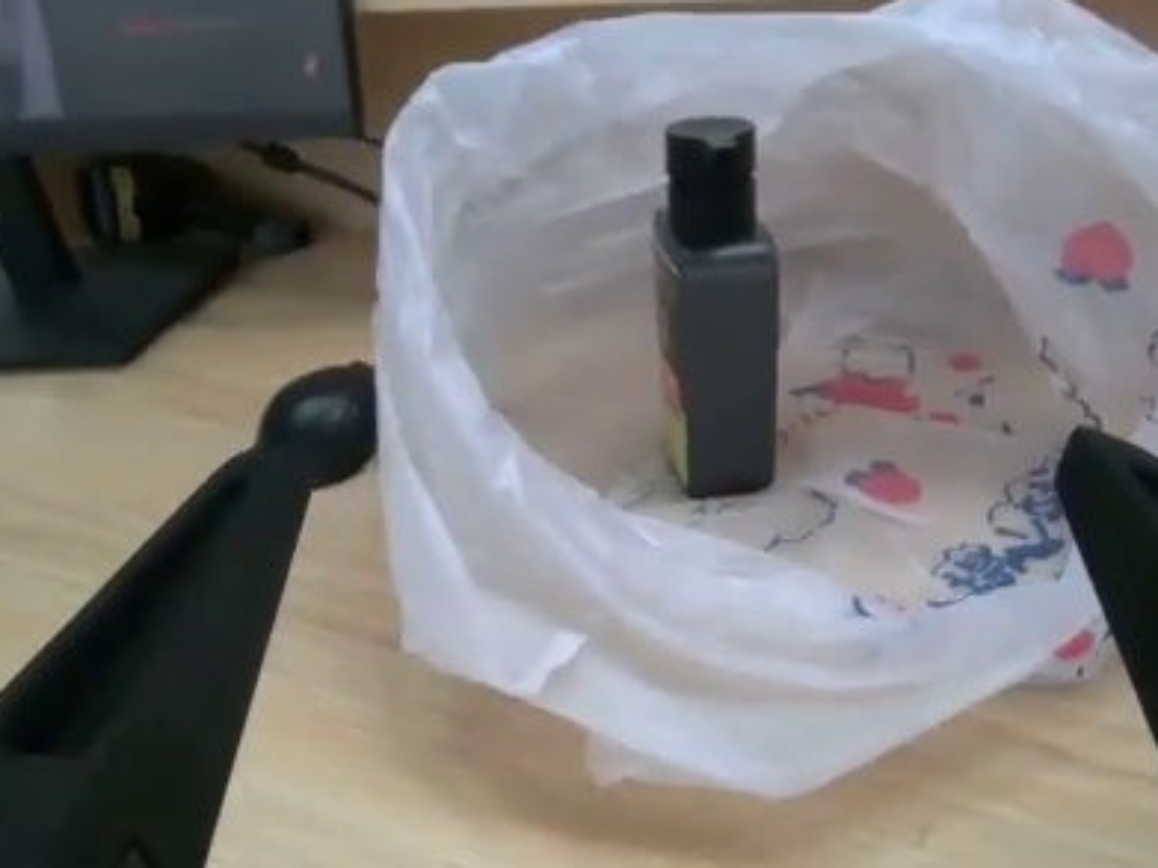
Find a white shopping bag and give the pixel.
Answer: (x=860, y=608)
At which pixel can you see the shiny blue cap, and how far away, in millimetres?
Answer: I don't see any shiny blue cap in this image.
